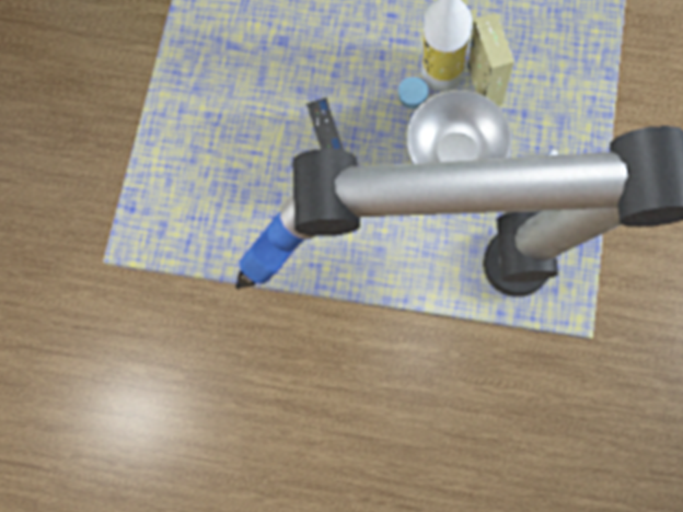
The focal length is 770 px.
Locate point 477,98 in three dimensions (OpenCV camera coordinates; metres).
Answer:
(0.240, -0.277, 1.336)

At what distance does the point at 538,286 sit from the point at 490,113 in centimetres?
31.8

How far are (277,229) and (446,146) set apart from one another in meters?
0.413

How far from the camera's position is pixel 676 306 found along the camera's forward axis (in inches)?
84.10

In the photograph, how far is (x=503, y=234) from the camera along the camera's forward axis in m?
1.177

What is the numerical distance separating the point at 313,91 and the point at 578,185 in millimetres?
666

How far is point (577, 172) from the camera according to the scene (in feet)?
2.924

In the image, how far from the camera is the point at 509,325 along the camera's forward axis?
1.295 meters

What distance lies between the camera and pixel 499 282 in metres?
1.276

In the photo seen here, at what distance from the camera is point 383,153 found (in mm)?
1384

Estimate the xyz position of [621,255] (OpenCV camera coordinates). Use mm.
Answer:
(814, -2, 2184)

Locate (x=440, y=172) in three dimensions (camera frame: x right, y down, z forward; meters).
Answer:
(0.126, -0.105, 0.961)

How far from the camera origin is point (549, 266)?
114.5 cm

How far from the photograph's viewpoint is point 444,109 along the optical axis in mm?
1364

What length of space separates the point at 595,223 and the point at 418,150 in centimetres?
45.1

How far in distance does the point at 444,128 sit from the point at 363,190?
439 mm

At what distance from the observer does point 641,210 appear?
0.847 metres
